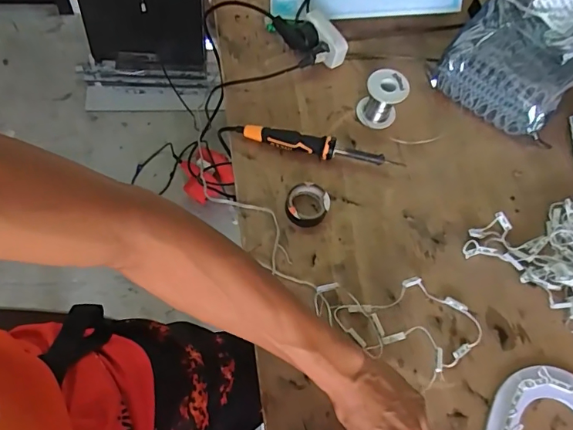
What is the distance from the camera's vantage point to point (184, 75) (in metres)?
1.606

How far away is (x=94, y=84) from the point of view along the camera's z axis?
157.1 centimetres

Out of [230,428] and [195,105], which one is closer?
[230,428]

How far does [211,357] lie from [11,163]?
1.176 feet

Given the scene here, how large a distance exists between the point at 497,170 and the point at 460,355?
0.875ft

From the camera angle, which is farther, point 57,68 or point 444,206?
point 57,68

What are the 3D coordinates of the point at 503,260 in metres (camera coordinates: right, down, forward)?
(0.263, 0.059, 0.589)

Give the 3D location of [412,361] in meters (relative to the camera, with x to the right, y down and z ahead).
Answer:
(0.142, 0.169, 0.521)

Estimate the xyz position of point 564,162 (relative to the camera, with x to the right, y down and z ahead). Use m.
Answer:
(0.363, -0.064, 0.663)

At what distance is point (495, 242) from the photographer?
59.9cm

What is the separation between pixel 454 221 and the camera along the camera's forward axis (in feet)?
2.011

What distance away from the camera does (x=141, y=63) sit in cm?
164.9

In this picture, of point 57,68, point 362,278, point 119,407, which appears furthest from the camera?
point 57,68

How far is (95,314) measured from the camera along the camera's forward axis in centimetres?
45.7

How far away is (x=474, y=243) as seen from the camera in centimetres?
58.7

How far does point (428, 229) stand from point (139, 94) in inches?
50.99

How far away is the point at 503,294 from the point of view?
57.4 cm

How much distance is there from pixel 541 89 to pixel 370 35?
0.823 ft

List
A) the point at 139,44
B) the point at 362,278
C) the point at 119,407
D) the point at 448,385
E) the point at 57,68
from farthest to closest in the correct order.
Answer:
the point at 139,44
the point at 57,68
the point at 362,278
the point at 448,385
the point at 119,407

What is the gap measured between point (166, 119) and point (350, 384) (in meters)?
1.343

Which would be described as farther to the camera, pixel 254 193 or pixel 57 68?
pixel 57 68

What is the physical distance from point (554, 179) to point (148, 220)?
568mm

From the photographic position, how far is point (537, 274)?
577mm
